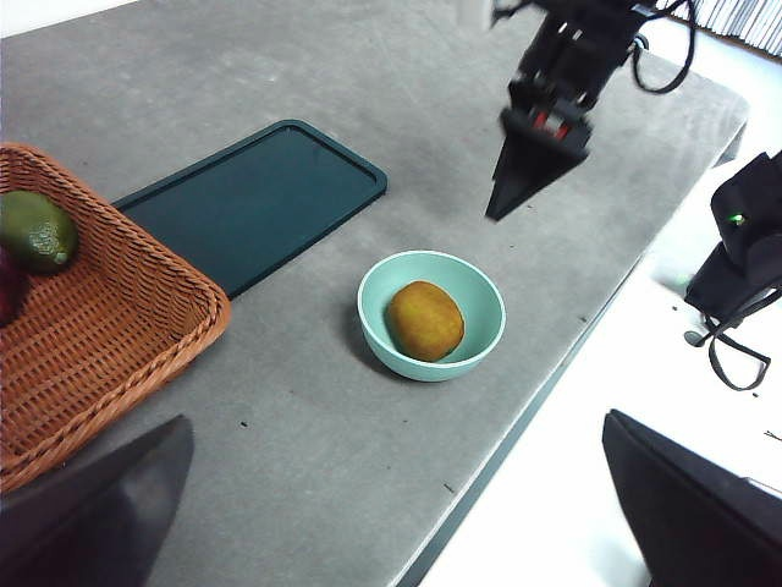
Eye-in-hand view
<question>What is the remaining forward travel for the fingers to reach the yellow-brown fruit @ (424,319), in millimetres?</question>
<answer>306 mm</answer>
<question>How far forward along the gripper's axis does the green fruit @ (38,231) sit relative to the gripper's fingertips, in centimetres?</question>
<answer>32 cm</answer>
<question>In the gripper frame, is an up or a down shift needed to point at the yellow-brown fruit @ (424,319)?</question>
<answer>down</answer>
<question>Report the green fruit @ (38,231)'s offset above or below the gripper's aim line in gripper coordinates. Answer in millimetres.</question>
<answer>35 mm down</answer>
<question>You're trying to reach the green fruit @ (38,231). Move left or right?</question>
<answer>left</answer>
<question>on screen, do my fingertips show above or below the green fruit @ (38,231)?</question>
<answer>below</answer>
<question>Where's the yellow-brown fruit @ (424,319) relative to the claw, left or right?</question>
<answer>right</answer>
